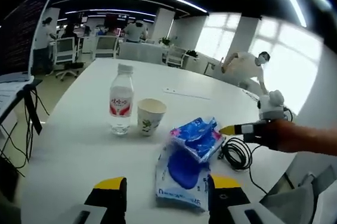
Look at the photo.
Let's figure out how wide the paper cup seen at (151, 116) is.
About 62 mm.
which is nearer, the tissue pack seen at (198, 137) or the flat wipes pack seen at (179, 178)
I'd say the flat wipes pack.
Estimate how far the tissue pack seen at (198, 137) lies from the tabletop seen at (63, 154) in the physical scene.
About 318 mm.
